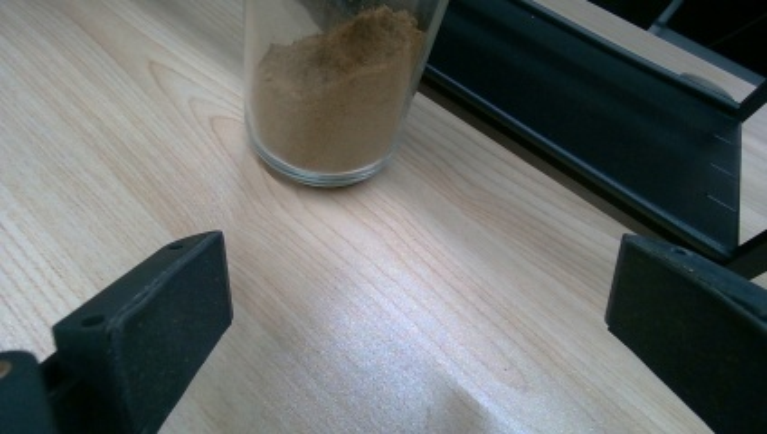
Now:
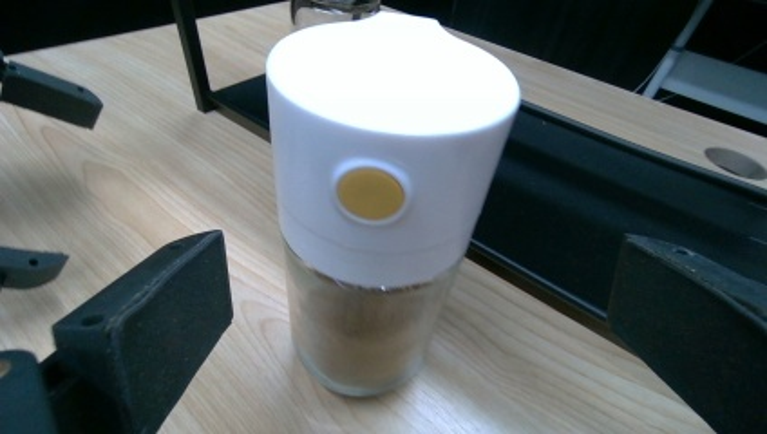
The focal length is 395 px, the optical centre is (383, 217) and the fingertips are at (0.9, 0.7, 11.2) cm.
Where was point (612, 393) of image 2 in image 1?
[572, 231]
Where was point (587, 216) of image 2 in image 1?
[566, 91]
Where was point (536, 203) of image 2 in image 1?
[516, 73]
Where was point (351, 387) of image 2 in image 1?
[306, 175]
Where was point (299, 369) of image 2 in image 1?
[248, 161]
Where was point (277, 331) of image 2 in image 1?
[228, 128]
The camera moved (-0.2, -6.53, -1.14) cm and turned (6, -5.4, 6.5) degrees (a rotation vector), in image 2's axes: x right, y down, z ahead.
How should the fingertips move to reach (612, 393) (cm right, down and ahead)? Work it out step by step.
Match in image 1: (572, 231)
Lens distortion: small
With the camera's turn undone = (572, 231) rotated by (-6, 5.4, -6.5) degrees = (624, 249)
Shift in y = 249 - 393 = -144 px
Pixels from centre = 249 - 217 = 32 px
Depth = (focal length * move down - pixels from centre * move ahead) / shift = (395 * (-6.53) - 32 * (-1.14)) / (-144) = (-2579.35 - (-36.48)) / (-144) = -2542.87 / (-144) = 17.7 cm
Right of the camera = (x - centre x) * depth / focal length = (612 - 383) * 17.7 / 395 = 10.3 cm
Down from the camera = (y - centre y) * depth / focal length = (393 - 217) * 17.7 / 395 = 7.9 cm
From the fingertips = (right, down, depth) - fingertips = (10.3, 7.9, 17.7) - (0.9, 0.7, 11.2) = (9.4, 7.2, 6.5) cm
Is that point where the fingertips would close? no
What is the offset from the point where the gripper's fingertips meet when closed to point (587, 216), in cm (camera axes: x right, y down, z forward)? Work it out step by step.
Match in image 1: (566, 91)
Lens distortion: small
With the camera's turn undone = (566, 91) rotated by (-6, 5.4, -6.5) degrees = (593, 108)
Shift in y = 108 - 216 = -108 px
Pixels from centre = 108 - 217 = -109 px
Depth = (focal length * move down - pixels from centre * move ahead) / shift = (395 * (-6.53) - (-109) * (-1.14)) / (-108) = (-2579.35 - 124.26) / (-108) = -2703.61 / (-108) = 25.0 cm
Right of the camera = (x - centre x) * depth / focal length = (587 - 383) * 25.0 / 395 = 12.9 cm
Down from the camera = (y - centre y) * depth / focal length = (216 - 217) * 25.0 / 395 = -0.1 cm
From the fingertips = (right, down, depth) - fingertips = (12.9, -0.1, 25.0) - (0.9, 0.7, 11.2) = (12.0, -0.8, 13.8) cm
Is that point where the fingertips would close? no
